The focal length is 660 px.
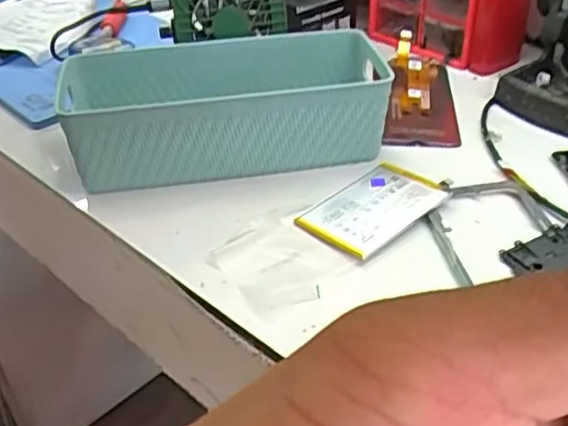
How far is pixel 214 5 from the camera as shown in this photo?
0.591m

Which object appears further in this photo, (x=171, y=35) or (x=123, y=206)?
(x=171, y=35)

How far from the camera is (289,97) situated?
18.29 inches

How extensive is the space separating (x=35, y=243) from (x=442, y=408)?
1.753 ft

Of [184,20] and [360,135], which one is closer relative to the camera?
[360,135]

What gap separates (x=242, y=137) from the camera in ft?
1.588

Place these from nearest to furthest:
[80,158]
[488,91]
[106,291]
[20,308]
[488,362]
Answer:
[488,362], [80,158], [106,291], [488,91], [20,308]

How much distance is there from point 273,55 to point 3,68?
28.6 cm

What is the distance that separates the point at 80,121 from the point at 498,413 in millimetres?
405

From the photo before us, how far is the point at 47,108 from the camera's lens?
57.7 cm

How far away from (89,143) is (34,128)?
0.124 metres

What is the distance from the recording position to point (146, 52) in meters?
0.508

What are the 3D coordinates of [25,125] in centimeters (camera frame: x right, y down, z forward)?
(-22.5, -7.6, 57.4)

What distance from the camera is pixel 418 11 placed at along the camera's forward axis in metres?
0.667

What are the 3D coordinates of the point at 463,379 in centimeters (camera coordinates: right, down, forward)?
(2.4, 2.2, 8.9)

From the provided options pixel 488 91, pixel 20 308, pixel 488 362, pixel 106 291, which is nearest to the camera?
pixel 488 362

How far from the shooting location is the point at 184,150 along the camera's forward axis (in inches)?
18.98

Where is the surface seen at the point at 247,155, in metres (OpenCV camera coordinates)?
(-0.027, -0.043, 0.496)

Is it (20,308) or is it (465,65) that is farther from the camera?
(20,308)

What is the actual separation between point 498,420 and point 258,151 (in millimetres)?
414

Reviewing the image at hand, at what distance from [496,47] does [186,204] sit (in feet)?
1.108

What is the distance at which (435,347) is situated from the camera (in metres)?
0.090

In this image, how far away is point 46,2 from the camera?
0.724 meters
